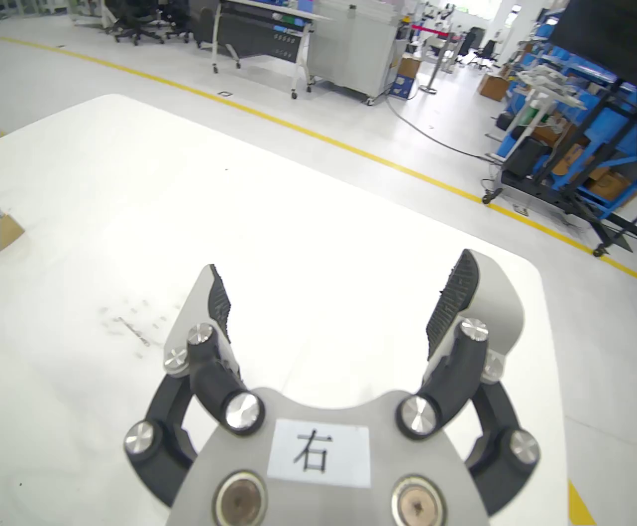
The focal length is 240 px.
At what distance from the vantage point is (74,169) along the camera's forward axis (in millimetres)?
376

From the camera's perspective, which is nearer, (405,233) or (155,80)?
(405,233)

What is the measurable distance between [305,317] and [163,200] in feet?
0.94

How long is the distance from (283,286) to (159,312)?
0.14 meters

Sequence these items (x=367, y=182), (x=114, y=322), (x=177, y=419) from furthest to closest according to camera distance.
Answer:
(x=367, y=182)
(x=114, y=322)
(x=177, y=419)

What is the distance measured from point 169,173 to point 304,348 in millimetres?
370

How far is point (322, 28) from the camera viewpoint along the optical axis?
2.27 m

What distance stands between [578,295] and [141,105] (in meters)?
2.21

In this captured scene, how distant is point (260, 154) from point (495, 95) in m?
5.25

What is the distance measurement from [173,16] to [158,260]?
488.2 cm

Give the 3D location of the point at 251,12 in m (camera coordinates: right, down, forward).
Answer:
(-0.698, -2.374, 2.206)

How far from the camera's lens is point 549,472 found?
0.655ft

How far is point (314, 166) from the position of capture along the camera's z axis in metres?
1.76

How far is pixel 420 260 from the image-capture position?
34.7 centimetres

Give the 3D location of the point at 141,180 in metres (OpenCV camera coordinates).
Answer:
(-0.298, -0.117, 0.378)

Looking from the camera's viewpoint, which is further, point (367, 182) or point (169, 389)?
point (367, 182)

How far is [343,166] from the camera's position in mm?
1807

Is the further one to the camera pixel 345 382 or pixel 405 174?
pixel 405 174

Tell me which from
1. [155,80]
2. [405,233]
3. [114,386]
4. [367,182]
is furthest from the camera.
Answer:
[155,80]

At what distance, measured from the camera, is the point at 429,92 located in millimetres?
3279

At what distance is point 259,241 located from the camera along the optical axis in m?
0.33

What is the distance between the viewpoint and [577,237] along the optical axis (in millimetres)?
1695

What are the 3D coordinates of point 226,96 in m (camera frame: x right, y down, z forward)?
(-0.949, -1.539, 2.305)
